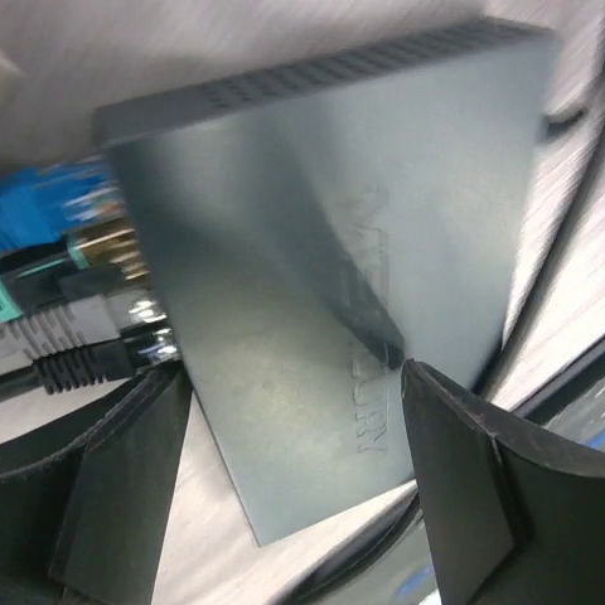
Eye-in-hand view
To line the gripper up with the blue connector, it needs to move 5.2 cm to the left.
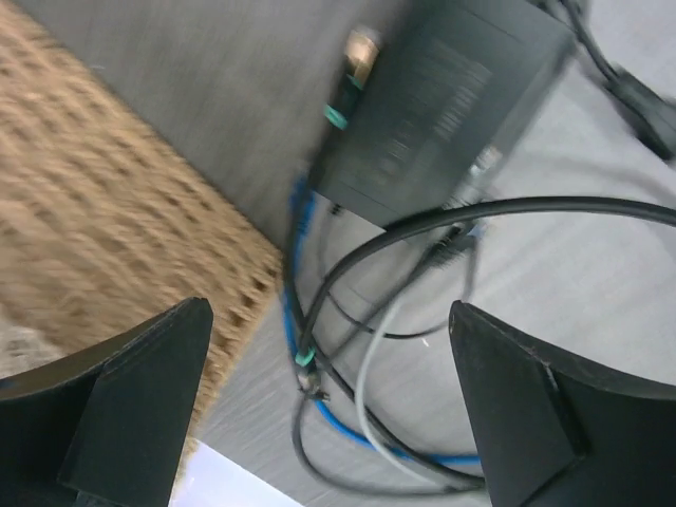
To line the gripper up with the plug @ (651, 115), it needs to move 13.9 cm to the right.
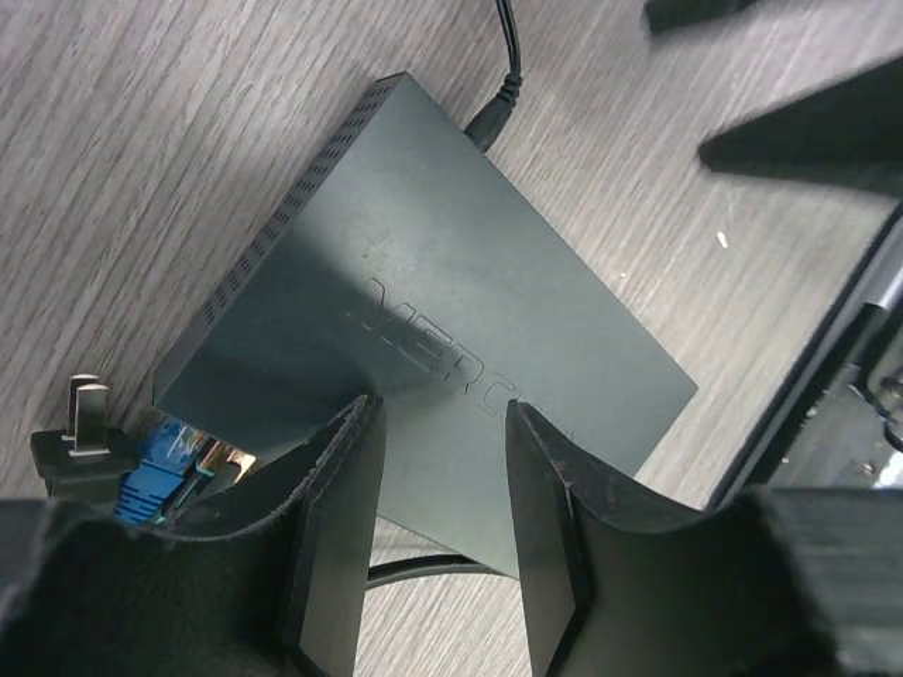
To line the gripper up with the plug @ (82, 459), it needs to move 8.2 cm to the left.
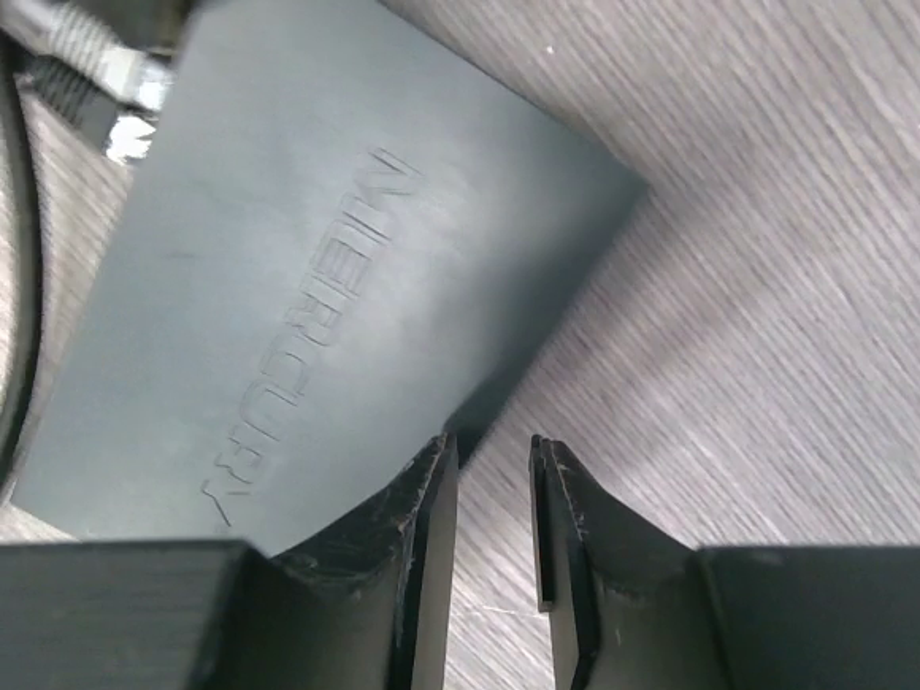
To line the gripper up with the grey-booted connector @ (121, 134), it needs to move 9.1 cm to the left.
